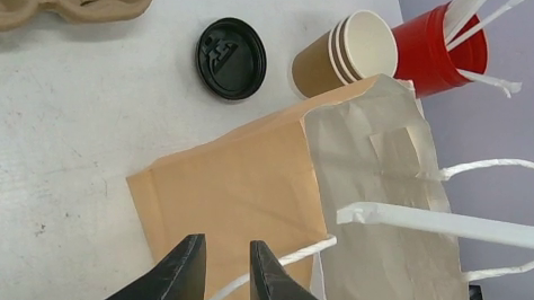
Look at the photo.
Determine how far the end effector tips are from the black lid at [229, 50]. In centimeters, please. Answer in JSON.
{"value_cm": 41.1}
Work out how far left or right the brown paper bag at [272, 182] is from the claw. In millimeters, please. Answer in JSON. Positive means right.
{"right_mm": 22}
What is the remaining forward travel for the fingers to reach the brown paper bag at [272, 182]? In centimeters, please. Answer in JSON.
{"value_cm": 8.7}
